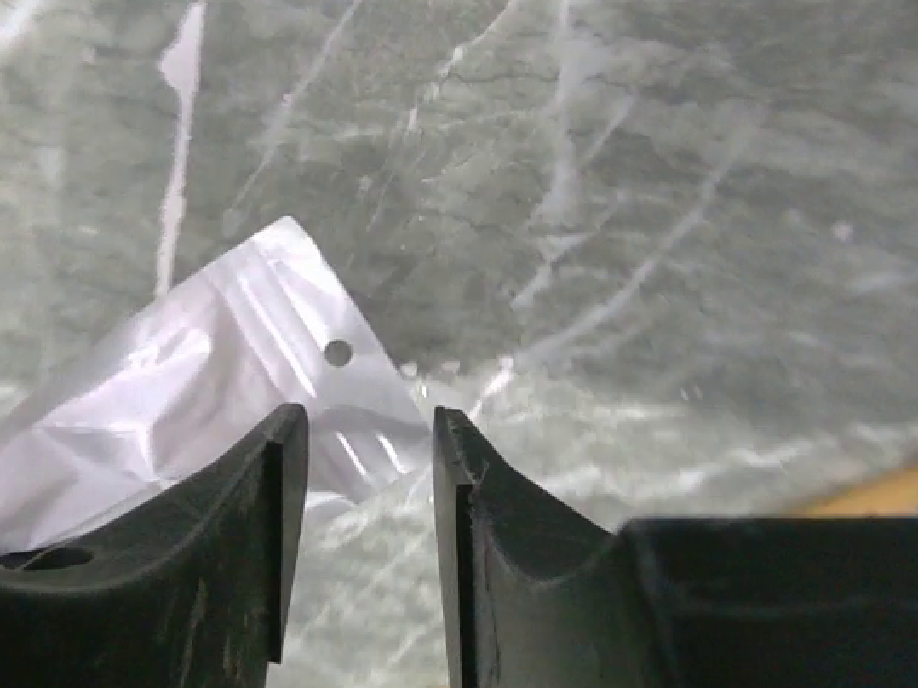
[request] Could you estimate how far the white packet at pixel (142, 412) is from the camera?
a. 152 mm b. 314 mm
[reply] a
